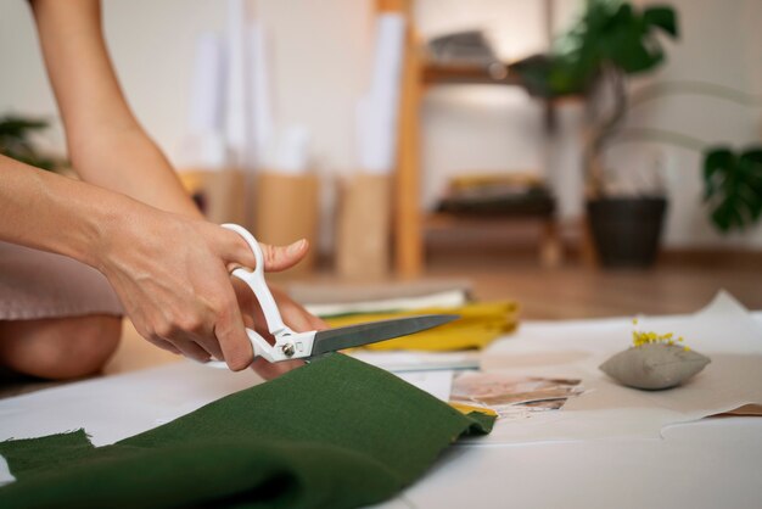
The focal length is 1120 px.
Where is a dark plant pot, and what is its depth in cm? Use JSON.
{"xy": [627, 230], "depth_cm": 300.8}
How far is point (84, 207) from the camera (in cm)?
99.2
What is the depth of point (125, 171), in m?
1.241
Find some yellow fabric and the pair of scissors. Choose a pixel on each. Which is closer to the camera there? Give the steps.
Yellow fabric: at (450, 333), depth ≈ 147.8 cm
Pair of scissors: at (314, 336), depth ≈ 102.0 cm
Compare the depths: 102.0 < 147.8
Answer: pair of scissors
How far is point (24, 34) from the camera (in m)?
2.947
